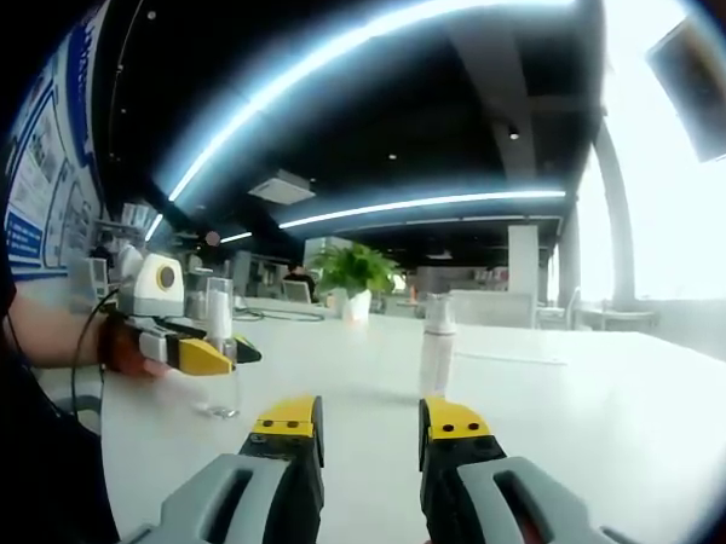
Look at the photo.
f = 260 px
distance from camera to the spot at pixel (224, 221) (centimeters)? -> 496.7
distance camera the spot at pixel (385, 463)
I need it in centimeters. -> 14.4
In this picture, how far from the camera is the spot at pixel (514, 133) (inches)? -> 85.4
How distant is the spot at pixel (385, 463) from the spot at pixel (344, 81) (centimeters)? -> 268.7
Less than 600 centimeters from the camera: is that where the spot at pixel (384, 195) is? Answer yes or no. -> yes
